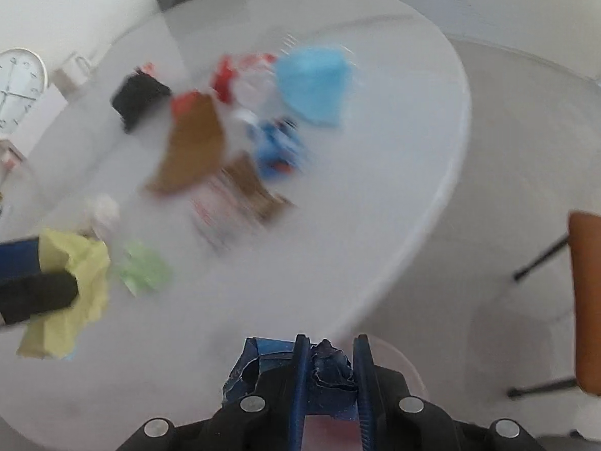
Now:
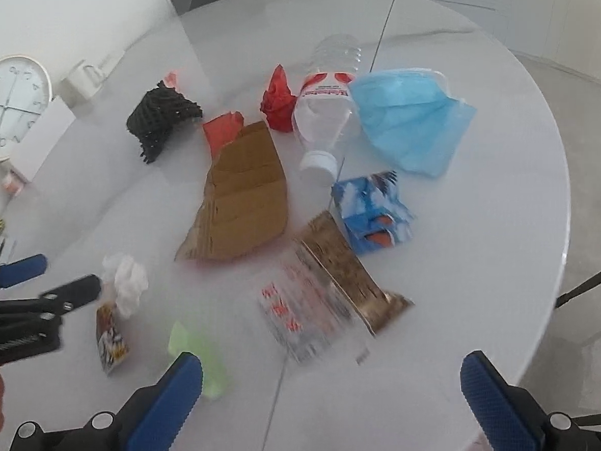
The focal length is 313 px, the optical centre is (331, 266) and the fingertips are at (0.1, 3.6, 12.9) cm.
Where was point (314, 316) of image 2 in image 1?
[225, 217]
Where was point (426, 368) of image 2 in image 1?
[304, 254]
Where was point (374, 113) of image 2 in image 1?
[288, 81]
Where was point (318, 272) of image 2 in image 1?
[231, 188]
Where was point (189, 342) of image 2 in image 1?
[144, 250]
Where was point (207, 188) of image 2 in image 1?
[169, 147]
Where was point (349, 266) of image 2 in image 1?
[249, 180]
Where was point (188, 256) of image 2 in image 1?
[148, 189]
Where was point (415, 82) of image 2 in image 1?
[324, 56]
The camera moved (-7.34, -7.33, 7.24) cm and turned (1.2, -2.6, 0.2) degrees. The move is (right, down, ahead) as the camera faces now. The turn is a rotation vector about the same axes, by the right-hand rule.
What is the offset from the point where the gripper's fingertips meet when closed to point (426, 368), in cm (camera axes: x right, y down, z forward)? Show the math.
Same point in image 1: (304, 254)
Lens distortion: small
Corrected for the turn = (304, 254) rotated by (-1.2, 2.6, -0.2) degrees = (318, 261)
Parallax in x = 318 − 426 = -108 px
Pixels from centre = 318 − 331 = -13 px
Depth = (focal length × move right − pixels from centre × move ahead) ÷ parallax = (313 × (-7.34) − (-13) × 7.24) ÷ (-108) = (-2297.42 − (-94.12)) ÷ (-108) = -2203.3 ÷ (-108) = 20.4 cm
Right of the camera ≈ 6.6 cm
Down from the camera ≈ 7.1 cm
From the fingertips = (right, down, depth) − fingertips = (6.6, 7.1, 20.4) − (0.1, 3.6, 12.9) = (6.5, 3.5, 7.5) cm
Between the fingers? no
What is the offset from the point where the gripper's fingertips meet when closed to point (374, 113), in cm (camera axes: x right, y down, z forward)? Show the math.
Same point in image 1: (288, 81)
Lens distortion: too large to triangulate
Depth ≈ 24.9 cm
Right of the camera ≈ 3.7 cm
Down from the camera ≈ -13.4 cm
From the fingertips = (right, down, depth) − fingertips = (3.7, -13.4, 24.9) − (0.1, 3.6, 12.9) = (3.6, -17.0, 12.0) cm
Between the fingers? no
